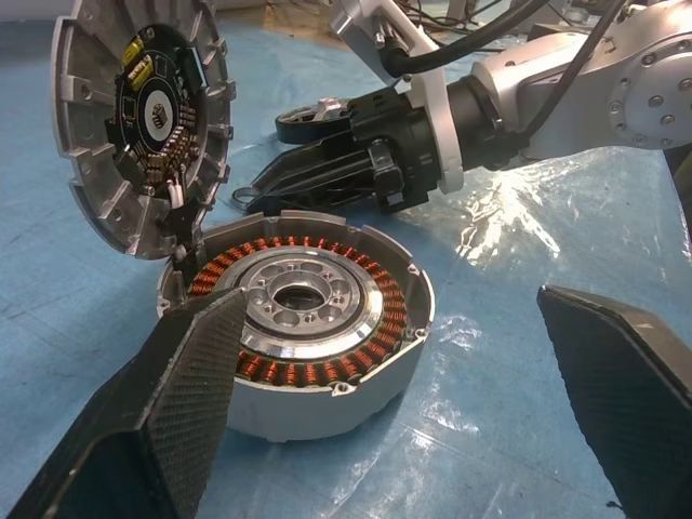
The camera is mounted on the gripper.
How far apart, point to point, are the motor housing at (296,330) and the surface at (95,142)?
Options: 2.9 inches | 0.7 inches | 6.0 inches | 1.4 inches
2.9 inches
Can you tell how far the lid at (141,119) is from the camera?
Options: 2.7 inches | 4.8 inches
4.8 inches
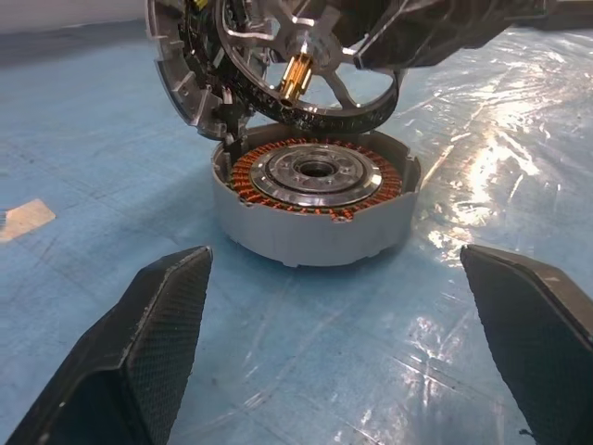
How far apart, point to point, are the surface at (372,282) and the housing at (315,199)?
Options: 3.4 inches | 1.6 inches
1.6 inches
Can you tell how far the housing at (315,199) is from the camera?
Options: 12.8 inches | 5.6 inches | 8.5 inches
5.6 inches
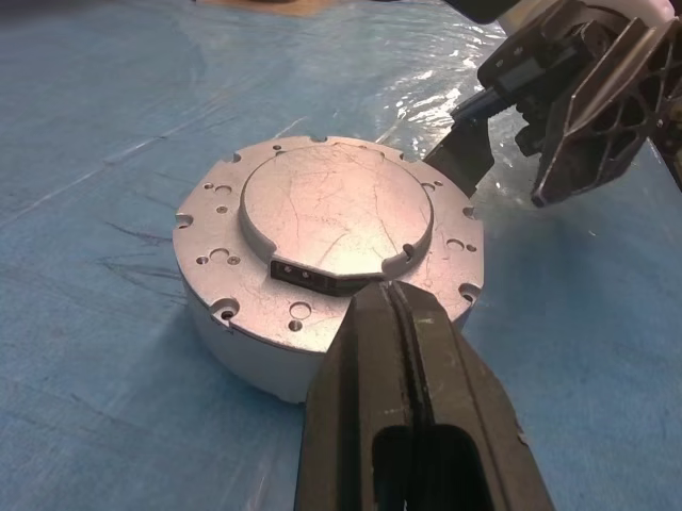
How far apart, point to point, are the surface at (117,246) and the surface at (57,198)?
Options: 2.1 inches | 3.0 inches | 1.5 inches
2.1 inches
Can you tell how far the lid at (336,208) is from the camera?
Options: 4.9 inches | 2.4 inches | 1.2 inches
4.9 inches
